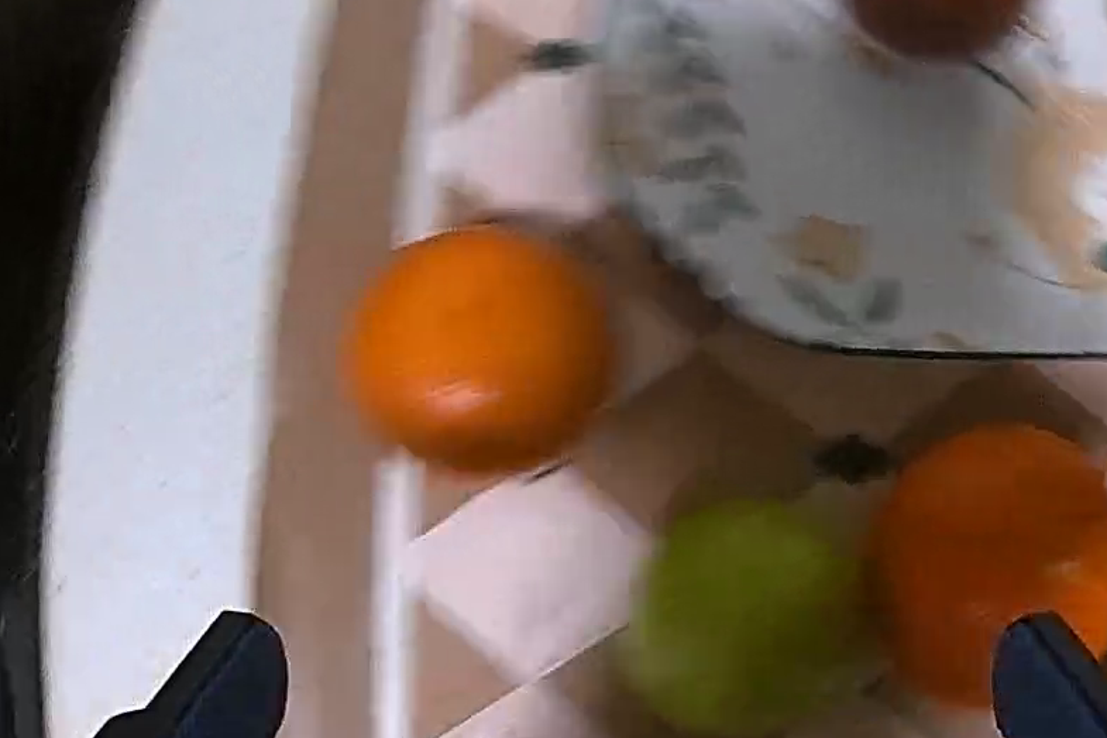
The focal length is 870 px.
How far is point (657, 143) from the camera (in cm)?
22.0
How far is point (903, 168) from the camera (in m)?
0.222
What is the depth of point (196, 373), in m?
0.243
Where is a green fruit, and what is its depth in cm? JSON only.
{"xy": [743, 618], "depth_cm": 16.2}
